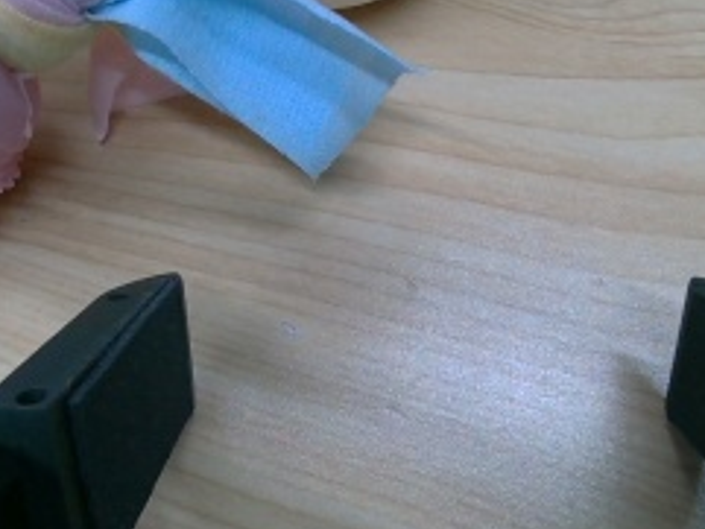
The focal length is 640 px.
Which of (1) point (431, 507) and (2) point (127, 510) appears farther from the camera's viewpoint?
(1) point (431, 507)

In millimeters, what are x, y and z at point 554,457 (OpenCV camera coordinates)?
(31, 30, 95)

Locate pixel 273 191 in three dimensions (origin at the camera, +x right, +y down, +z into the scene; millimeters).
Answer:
(-15, -14, 122)

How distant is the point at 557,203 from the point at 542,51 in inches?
1.60

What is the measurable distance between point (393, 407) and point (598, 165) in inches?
2.49

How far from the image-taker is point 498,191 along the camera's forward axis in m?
0.120

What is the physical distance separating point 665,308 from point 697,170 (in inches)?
1.28

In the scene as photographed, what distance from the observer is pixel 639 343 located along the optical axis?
0.339ft

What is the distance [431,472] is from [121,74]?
91mm

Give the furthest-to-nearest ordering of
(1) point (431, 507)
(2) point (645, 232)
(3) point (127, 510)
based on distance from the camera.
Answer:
(2) point (645, 232), (1) point (431, 507), (3) point (127, 510)

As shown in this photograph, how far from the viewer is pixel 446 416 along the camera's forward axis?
9.8 cm

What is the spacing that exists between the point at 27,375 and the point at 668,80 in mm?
131

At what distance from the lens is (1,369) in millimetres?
106

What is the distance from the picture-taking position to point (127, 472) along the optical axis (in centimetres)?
7.0

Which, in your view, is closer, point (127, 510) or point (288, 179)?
point (127, 510)

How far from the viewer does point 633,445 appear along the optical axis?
0.311 ft

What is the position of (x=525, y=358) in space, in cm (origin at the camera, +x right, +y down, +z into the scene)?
(2.8, 1.5, 10.3)

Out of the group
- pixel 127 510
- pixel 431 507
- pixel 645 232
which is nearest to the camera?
pixel 127 510

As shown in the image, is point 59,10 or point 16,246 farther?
point 16,246

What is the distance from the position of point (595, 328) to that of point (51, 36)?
9.8cm

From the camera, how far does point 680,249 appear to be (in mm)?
112

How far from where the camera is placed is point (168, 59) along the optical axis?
10.4 centimetres

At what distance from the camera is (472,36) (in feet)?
0.466
